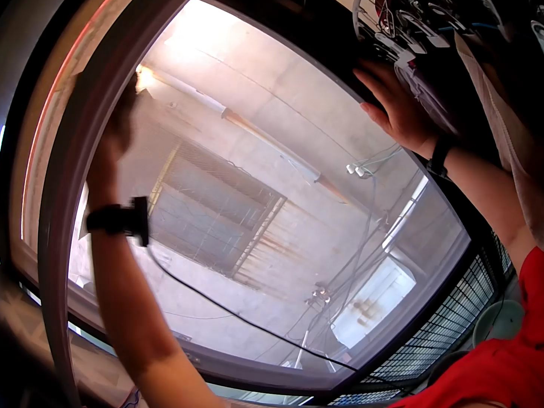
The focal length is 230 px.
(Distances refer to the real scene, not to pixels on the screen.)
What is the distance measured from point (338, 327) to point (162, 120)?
2.824 metres

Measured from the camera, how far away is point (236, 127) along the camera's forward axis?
167.6 cm

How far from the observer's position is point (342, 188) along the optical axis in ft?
6.505

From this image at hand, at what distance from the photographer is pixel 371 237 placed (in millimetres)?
2040

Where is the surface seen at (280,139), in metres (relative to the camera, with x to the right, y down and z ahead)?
(0.065, -0.499, 1.736)

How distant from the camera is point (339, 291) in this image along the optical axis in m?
2.118

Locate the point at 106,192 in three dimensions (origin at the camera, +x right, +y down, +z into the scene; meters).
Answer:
(-0.211, -0.017, 0.237)

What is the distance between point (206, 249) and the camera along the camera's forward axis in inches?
78.46

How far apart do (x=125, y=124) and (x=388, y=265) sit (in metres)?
2.663

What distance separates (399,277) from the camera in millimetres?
2191

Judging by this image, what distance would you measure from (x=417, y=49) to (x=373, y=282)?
2647mm

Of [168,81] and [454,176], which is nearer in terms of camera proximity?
[454,176]

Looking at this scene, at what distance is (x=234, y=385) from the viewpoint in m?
0.551

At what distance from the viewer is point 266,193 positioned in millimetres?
1937

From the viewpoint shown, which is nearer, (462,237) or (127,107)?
(127,107)

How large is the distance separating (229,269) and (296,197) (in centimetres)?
91.8

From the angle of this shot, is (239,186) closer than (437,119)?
No

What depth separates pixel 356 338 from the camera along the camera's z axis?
2282 mm

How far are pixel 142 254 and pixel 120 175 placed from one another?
2.753ft

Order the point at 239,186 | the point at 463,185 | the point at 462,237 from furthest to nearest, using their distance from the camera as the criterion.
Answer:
1. the point at 239,186
2. the point at 462,237
3. the point at 463,185

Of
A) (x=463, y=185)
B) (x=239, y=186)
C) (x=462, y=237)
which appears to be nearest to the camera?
(x=463, y=185)

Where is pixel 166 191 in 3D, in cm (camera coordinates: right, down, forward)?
(-89.1, -11.5, 180.8)

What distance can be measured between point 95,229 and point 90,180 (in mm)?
65
